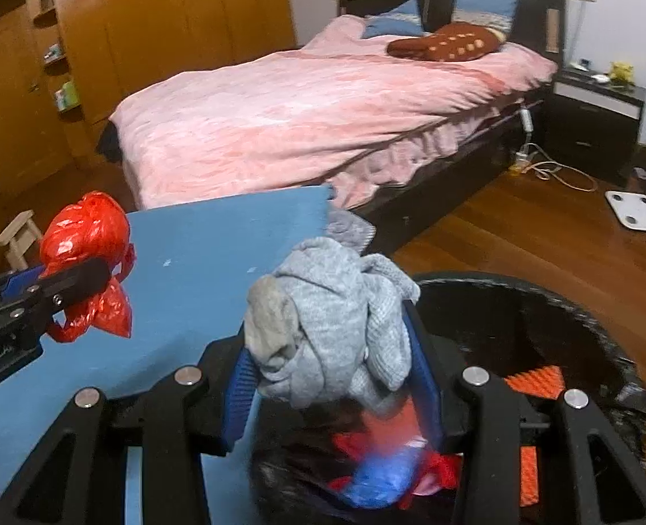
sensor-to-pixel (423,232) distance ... 4.0 ft
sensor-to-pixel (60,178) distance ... 8.7 ft
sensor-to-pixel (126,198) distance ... 6.4 ft
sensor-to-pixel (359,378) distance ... 0.3 ft
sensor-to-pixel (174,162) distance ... 2.5 ft
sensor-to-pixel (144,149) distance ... 2.6 ft
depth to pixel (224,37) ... 9.0 ft
